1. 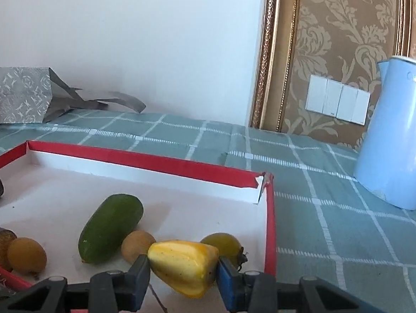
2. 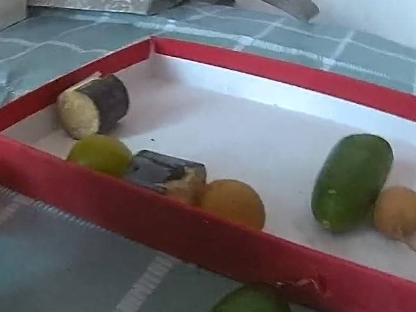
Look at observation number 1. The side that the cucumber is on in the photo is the left.
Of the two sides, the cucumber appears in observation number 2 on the right.
